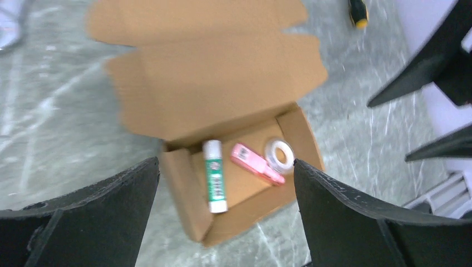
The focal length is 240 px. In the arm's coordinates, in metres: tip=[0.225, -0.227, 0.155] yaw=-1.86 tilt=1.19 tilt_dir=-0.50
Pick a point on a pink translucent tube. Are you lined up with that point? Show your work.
Pink translucent tube: at (245, 157)
Going straight down, the gripper lands at: (182, 174)
Gap right in the image: about 0.087 m
Gap up in the image: about 0.028 m
Image right, in the arm's axes = (cos(yaw), sin(yaw)) = (cos(-1.86), sin(-1.86)) = (-0.285, -0.958)
Image up, in the arm's axes = (-sin(yaw), cos(yaw)) = (0.958, -0.285)
Move = gap right * image right + gap up * image up = 0.087 * (-0.285, -0.958) + 0.028 * (0.958, -0.285) = (0.002, -0.091) m
New position = tip + move = (0.225, -0.227) + (0.002, -0.091) = (0.227, -0.318) m
Length of the move = sqrt(0.002^2 + (-0.091)^2) = 0.091 m
Lined up (within 0.02 m)? 0.091 >= 0.02, so no
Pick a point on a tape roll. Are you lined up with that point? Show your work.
Tape roll: at (282, 167)
Going straight down, the gripper lands at: (182, 174)
Gap right in the image: about 0.143 m
Gap up in the image: about 0.018 m
Image right, in the arm's axes = (cos(yaw), sin(yaw)) = (cos(-1.86), sin(-1.86)) = (-0.285, -0.958)
Image up, in the arm's axes = (-sin(yaw), cos(yaw)) = (0.958, -0.285)
Move = gap right * image right + gap up * image up = 0.143 * (-0.285, -0.958) + 0.018 * (0.958, -0.285) = (-0.024, -0.142) m
New position = tip + move = (0.225, -0.227) + (-0.024, -0.142) = (0.201, -0.369) m
Length of the move = sqrt((-0.024)^2 + (-0.142)^2) = 0.144 m
Lined up (within 0.02 m)? 0.144 >= 0.02, so no
